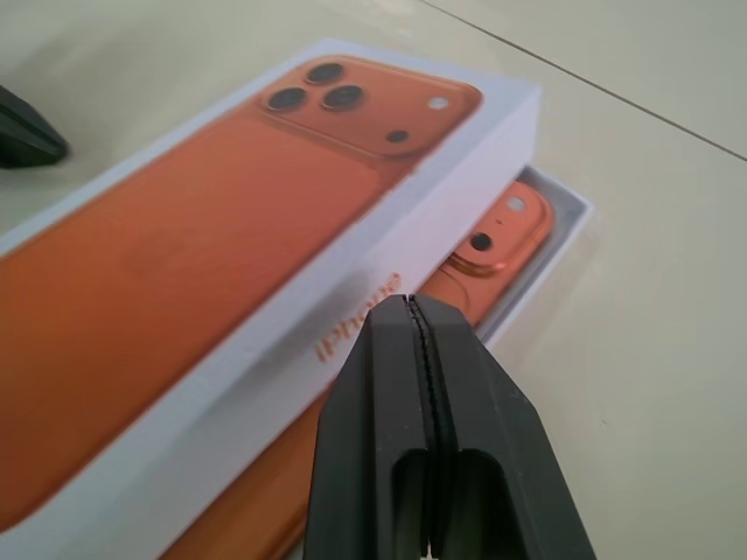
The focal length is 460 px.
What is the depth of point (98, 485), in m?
0.09
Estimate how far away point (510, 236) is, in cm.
14.7
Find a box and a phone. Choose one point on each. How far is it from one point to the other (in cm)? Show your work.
Box: pixel (146, 487), depth: about 8.8 cm
Phone: pixel (509, 233), depth: about 14.8 cm
Difference in the image plane: about 10.4 cm
Depth difference = 14.8 - 8.8 = 6.0 cm
Total distance = sqrt(difference in the image plane^2 + depth difference^2) = sqrt(10.4^2 + 6.0^2) = 12.0 cm
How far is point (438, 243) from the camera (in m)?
0.13
